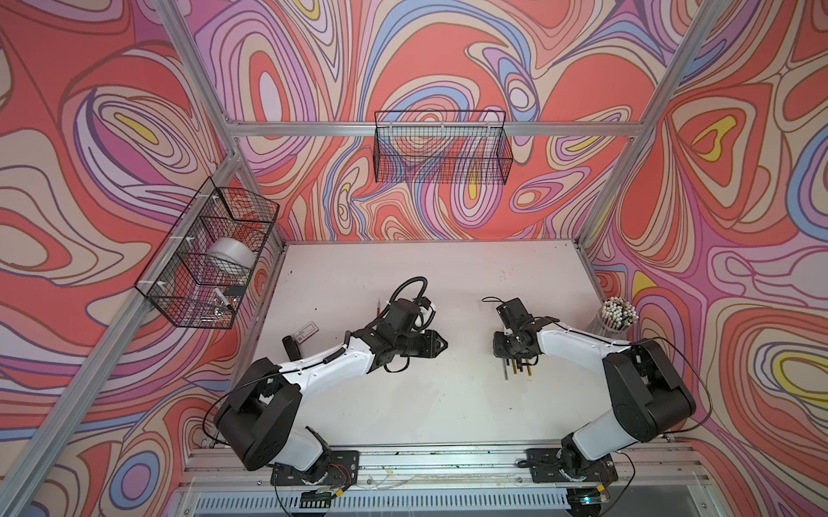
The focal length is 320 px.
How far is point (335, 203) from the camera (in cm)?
114.0
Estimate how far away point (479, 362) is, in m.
0.923
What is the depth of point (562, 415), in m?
0.831
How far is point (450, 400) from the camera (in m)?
0.856
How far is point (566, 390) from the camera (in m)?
0.871
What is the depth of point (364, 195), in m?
1.110
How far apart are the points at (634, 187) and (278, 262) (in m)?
1.253
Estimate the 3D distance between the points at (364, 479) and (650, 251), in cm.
97.1
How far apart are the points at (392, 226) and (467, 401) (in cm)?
67.9
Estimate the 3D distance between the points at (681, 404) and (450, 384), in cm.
52.6
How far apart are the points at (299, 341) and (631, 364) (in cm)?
83.0
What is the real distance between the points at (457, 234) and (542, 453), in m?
0.778
